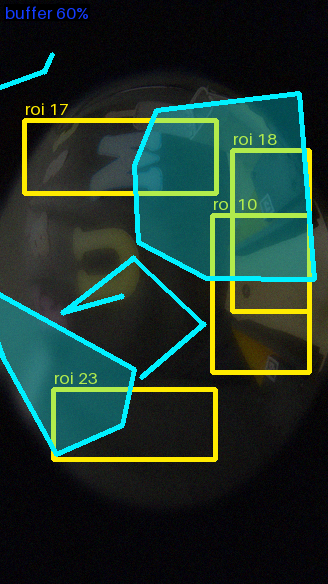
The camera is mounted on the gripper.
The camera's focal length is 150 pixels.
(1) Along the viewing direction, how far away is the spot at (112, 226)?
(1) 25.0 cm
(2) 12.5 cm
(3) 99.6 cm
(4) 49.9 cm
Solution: 4
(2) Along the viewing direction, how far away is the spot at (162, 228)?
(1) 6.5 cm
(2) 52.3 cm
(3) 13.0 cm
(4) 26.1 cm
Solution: 2
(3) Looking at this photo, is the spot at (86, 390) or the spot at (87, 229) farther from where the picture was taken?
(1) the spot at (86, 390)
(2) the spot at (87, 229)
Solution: 1
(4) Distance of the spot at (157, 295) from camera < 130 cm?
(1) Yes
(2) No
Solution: 1
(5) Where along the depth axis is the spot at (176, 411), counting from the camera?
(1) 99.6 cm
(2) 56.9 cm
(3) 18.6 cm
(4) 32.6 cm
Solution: 2
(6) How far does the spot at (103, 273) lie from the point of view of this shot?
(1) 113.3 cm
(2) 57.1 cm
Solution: 2
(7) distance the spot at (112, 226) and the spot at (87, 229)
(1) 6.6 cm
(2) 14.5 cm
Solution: 2
